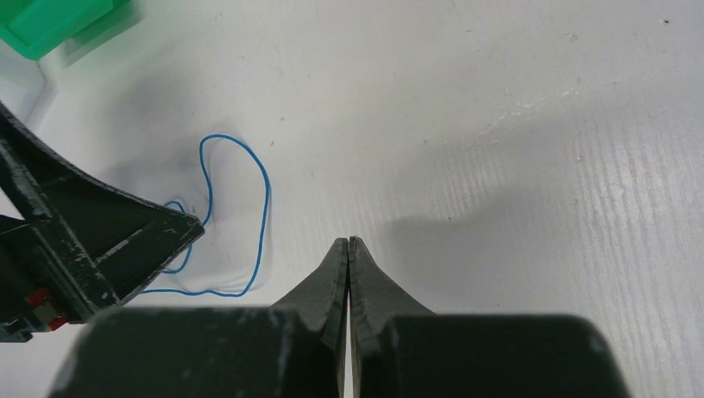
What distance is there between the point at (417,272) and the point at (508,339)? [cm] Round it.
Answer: 16 cm
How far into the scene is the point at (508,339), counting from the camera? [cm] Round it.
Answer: 3 cm
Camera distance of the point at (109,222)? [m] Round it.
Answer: 0.18 m
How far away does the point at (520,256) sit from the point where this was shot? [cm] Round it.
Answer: 16 cm
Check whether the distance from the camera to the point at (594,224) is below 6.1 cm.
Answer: nope
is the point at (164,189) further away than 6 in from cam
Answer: yep
